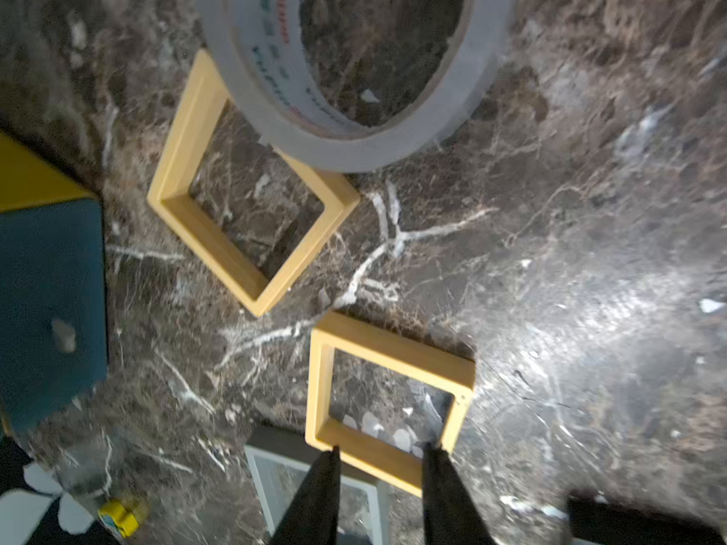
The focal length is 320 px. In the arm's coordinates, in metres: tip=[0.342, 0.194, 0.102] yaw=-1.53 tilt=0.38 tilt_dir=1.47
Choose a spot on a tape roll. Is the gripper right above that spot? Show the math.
Tape roll: pixel (248, 11)
Where the gripper would land: (441, 315)
Error right in the image ≈ -0.068 m
Error up in the image ≈ 0.118 m
Image right, in the arm's axes = (cos(yaw), sin(yaw)) = (cos(-1.53), sin(-1.53)) = (0.041, -0.999)
Image up, in the arm's axes = (-sin(yaw), cos(yaw)) = (0.999, 0.041)
Move = error right * image right + error up * image up = -0.068 * (0.041, -0.999) + 0.118 * (0.999, 0.041) = (0.115, 0.073) m
New position = tip + move = (0.342, 0.194) + (0.115, 0.073) = (0.457, 0.267) m
Length of the move = sqrt(0.115^2 + 0.073^2) = 0.136 m
Lined up (within 0.02 m)? 0.136 >= 0.02, so no
